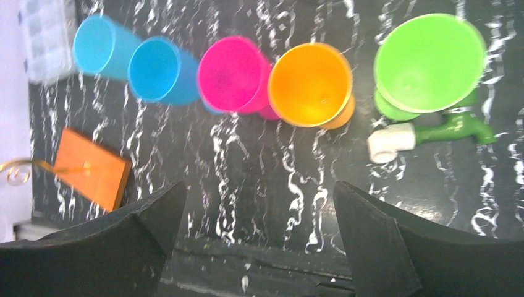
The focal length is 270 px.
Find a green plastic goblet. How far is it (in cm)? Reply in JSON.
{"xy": [429, 62], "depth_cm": 23.2}
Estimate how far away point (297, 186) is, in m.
0.45
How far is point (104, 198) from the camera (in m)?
0.58
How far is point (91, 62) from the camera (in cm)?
40.6
